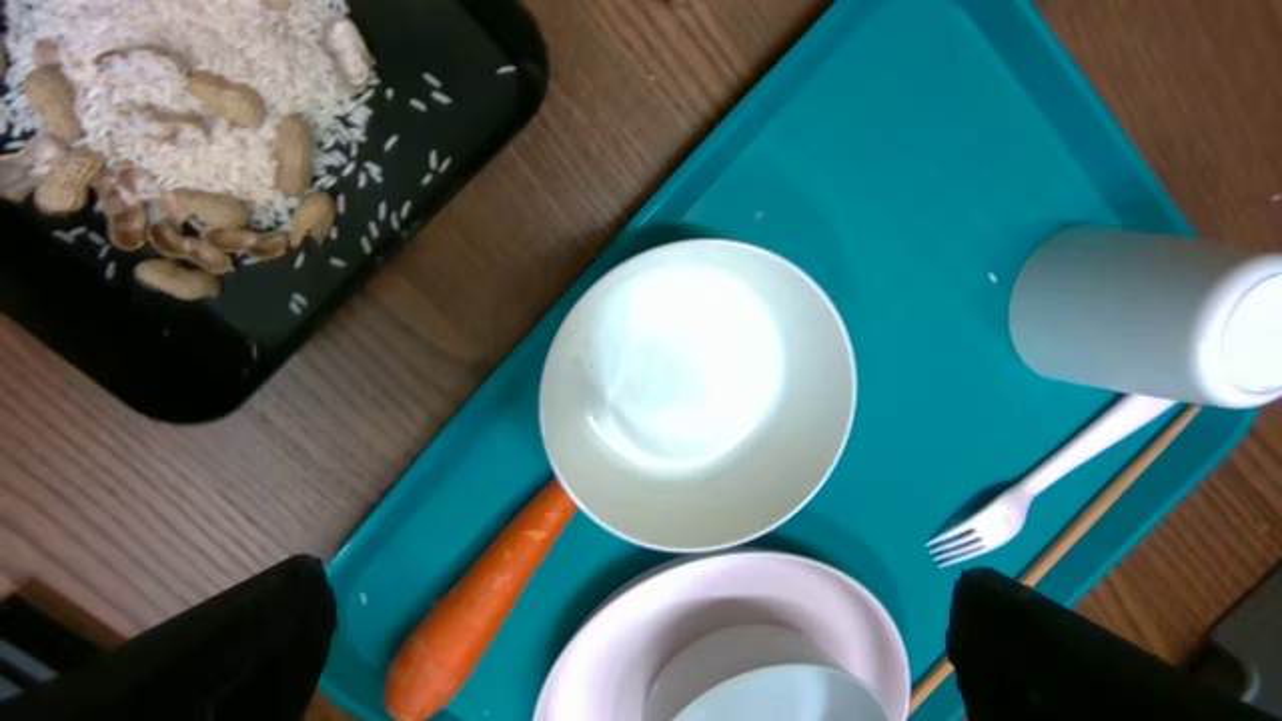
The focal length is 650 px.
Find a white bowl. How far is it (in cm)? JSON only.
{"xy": [696, 393], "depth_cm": 28.5}
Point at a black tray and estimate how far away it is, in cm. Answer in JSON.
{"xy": [185, 357], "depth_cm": 25.0}
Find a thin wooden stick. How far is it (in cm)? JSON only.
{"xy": [1118, 483], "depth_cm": 33.4}
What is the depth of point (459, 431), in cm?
26.4
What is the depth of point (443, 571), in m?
0.288
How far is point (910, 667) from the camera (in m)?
0.344
